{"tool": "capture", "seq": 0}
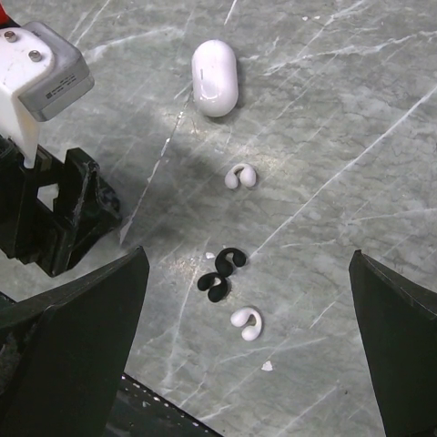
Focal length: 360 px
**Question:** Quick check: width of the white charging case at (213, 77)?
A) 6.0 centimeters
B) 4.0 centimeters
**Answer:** B)

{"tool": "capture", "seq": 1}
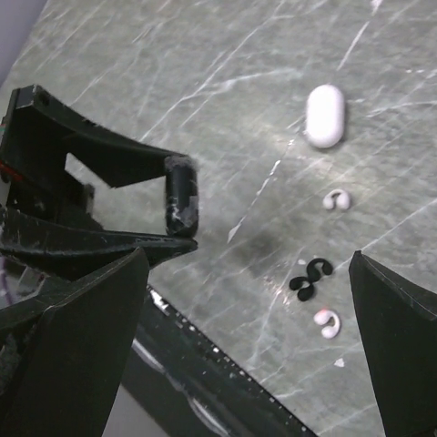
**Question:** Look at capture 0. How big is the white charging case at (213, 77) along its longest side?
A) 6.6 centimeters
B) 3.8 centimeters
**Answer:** A)

